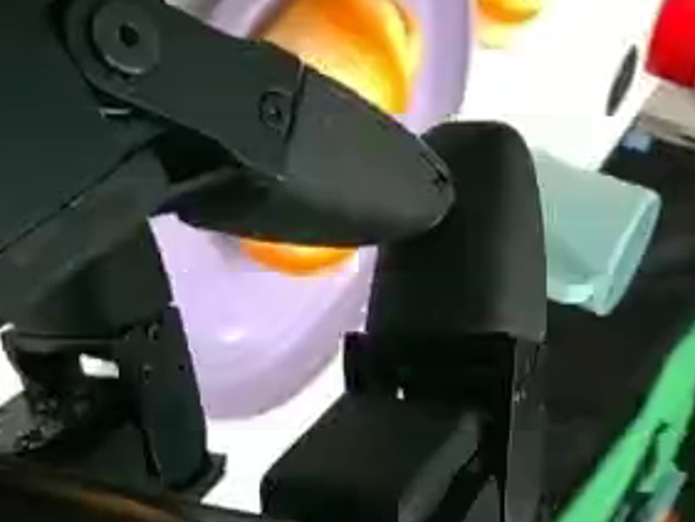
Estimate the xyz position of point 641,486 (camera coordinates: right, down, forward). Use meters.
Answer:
(0.407, 0.312, 1.301)

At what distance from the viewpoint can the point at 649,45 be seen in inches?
31.44

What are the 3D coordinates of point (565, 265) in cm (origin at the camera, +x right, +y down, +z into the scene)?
(12.2, 0.3, 53.9)

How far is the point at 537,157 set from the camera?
57.9 cm

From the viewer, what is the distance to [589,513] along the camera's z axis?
3.305ft

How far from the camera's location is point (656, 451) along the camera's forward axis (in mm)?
1245

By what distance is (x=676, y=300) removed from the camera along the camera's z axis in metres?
1.066

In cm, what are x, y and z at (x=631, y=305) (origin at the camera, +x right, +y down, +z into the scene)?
(31.6, 5.0, 106.5)

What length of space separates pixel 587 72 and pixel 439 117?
0.289 meters

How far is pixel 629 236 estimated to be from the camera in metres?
0.540

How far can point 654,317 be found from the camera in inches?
41.55

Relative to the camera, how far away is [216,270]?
357 millimetres

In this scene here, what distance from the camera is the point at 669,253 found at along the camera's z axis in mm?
1097
